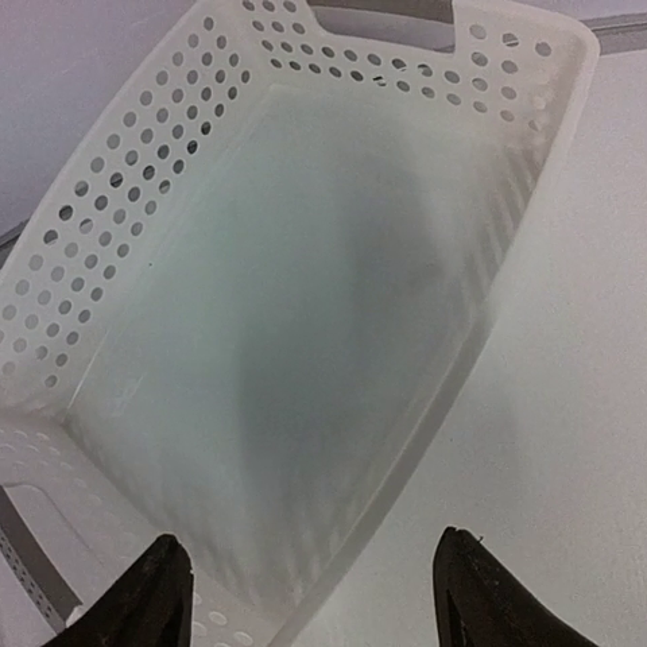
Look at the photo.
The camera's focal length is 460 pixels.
> Report the distance the white basket at (223,326) lies ahead of the fingertips along the gripper's heading.
approximately 6.0 inches
> How far sideways must you move the gripper to be aligned with the white basket at (223,326)?
left by 1.8 inches
